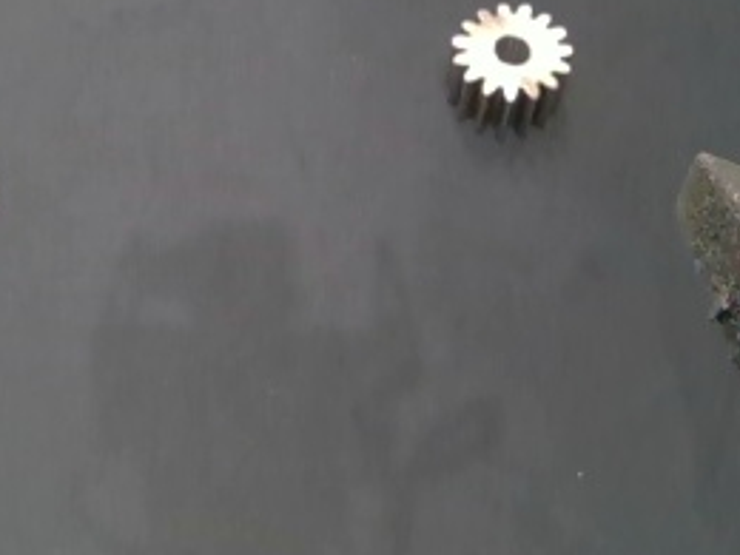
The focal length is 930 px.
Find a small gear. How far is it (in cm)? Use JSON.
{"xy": [508, 66], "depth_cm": 40.6}
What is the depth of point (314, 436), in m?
0.359
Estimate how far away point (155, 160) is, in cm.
41.9
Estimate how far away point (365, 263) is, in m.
0.391
